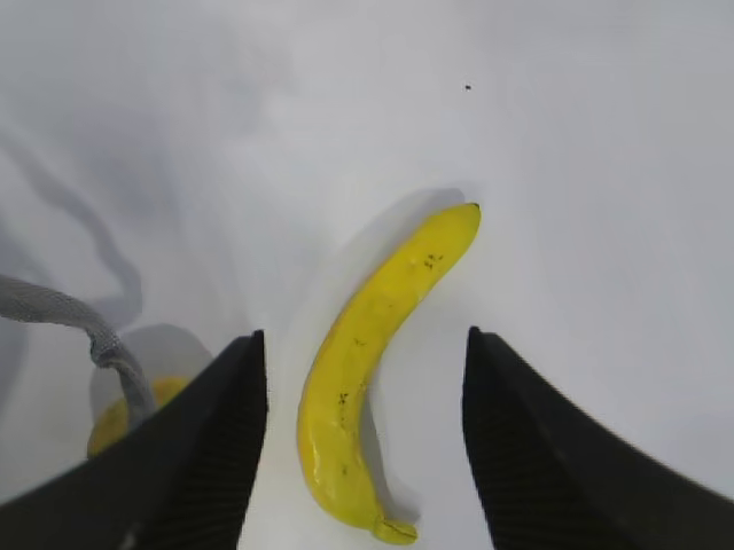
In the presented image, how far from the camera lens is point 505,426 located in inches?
3.71

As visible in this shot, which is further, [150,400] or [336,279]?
[336,279]

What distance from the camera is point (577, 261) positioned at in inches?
15.28

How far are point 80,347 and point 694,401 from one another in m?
0.391

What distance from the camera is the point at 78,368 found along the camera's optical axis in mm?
337

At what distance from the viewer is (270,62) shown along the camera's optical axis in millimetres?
397

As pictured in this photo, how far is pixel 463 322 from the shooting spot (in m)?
0.370

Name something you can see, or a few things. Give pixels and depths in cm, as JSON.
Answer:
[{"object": "banana", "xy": [367, 379], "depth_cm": 32.2}]

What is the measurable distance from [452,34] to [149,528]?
1.360ft

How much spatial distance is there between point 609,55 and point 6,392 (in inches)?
18.38

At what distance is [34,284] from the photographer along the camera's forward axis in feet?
1.134

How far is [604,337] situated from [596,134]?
0.483 feet

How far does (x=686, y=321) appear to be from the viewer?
38.6cm

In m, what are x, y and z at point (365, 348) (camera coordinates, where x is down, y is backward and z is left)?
(0.054, -0.320, 0.002)

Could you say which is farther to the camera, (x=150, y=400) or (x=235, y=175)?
(x=235, y=175)

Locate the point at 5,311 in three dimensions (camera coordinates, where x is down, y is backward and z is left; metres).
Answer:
(0.034, -0.340, 0.218)

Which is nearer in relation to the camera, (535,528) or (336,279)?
(535,528)

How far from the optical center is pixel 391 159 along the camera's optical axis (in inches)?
15.39
